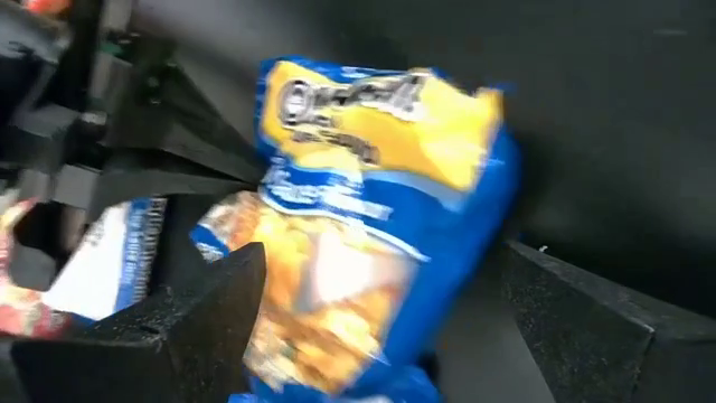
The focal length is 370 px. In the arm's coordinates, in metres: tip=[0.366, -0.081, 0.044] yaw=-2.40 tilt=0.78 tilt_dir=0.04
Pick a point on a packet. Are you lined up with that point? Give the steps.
Packet: at (374, 211)
Going straight down, the gripper lands at: (401, 260)
Offset right in the picture ≈ -0.008 m
Offset up in the picture ≈ 0.016 m
Picture right, in the arm's axes = (cos(yaw), sin(yaw)) = (cos(-2.40), sin(-2.40)) = (-0.737, -0.675)
Picture up, in the arm's axes = (-sin(yaw), cos(yaw)) = (0.675, -0.737)
Move = offset right × picture right + offset up × picture up = -0.008 × (-0.737, -0.675) + 0.016 × (0.675, -0.737) = (0.017, -0.006) m
Target = tip + move = (0.366, -0.081) + (0.017, -0.006) = (0.383, -0.087) m
Length of the move = √(0.017² + (-0.006)²) = 0.018 m
Lined up (within 0.02 m)? 0.018 < 0.02, so yes
